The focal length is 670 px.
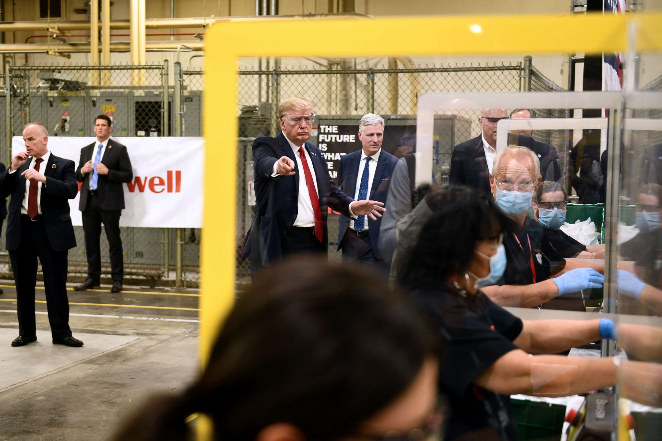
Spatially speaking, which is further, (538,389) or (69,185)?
(69,185)

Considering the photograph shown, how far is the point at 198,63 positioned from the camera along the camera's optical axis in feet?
44.8

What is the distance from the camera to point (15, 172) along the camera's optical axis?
5527 millimetres

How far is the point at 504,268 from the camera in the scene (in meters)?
1.81

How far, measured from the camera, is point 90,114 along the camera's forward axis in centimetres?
916

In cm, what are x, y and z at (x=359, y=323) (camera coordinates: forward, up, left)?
(70, -11, -3)

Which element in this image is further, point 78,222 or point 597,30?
point 78,222

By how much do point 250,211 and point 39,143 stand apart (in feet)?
13.7

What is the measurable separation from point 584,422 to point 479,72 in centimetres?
114

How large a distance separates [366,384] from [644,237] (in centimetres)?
110

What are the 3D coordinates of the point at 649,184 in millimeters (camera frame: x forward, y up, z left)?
(1512, 82, -722)

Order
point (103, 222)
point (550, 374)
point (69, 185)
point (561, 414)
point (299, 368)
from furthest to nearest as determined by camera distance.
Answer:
point (103, 222) → point (69, 185) → point (561, 414) → point (550, 374) → point (299, 368)

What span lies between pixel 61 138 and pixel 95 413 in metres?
4.92

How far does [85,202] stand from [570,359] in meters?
7.19

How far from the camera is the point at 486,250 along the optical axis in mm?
1695

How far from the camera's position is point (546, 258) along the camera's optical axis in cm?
207

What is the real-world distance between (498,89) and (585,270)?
842 mm

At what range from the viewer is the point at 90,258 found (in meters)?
8.33

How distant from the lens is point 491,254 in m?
1.72

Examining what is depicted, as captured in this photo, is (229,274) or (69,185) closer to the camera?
(229,274)

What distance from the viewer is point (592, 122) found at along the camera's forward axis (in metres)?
2.41

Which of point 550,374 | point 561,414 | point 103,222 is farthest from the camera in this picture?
point 103,222

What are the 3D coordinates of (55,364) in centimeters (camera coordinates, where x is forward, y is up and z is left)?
(518, -112, 214)
